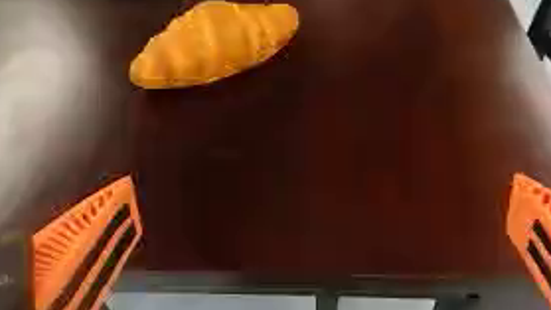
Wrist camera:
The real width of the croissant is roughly 2.3 inches.
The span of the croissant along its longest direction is 5.5 inches.
